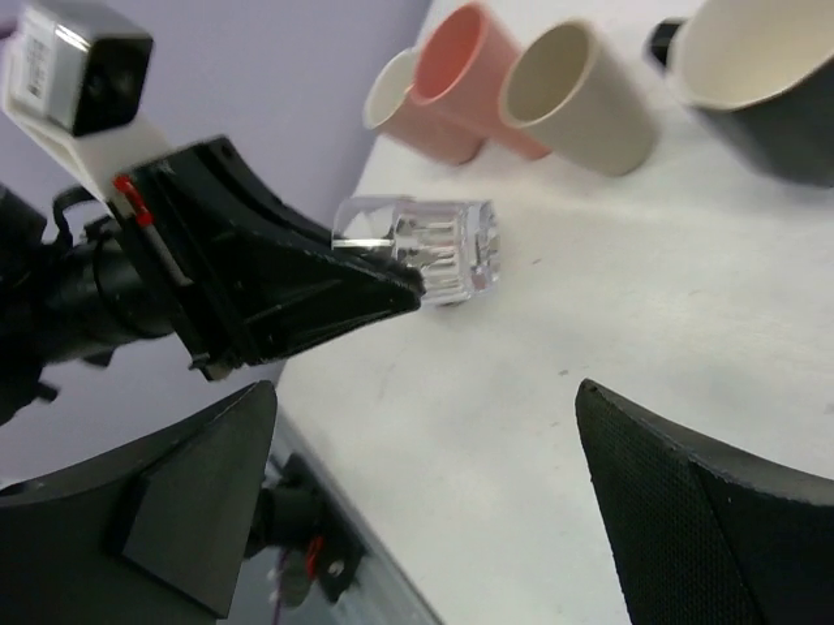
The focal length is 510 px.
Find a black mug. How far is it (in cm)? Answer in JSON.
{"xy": [769, 93], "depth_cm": 21.5}
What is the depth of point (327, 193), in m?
0.792
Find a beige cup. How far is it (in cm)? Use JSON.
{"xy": [575, 99], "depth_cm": 32.0}
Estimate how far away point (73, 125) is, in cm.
18.5
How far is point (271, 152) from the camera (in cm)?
73.0
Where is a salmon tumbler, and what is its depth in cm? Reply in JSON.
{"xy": [468, 82], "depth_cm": 38.5}
